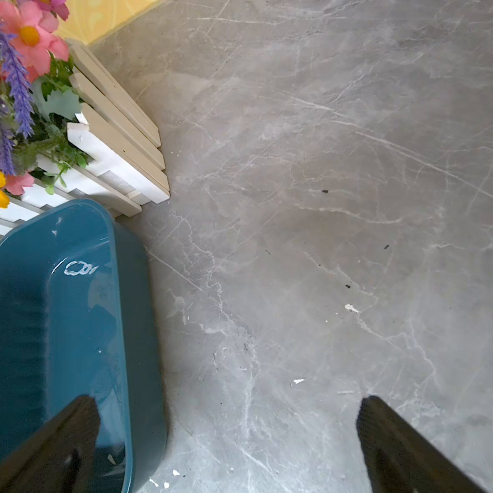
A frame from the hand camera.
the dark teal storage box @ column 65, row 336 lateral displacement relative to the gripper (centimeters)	17.6 left
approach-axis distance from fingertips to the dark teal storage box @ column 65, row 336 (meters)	0.173
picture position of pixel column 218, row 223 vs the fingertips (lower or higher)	higher
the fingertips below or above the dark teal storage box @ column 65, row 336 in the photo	below
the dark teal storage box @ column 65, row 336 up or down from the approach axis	down
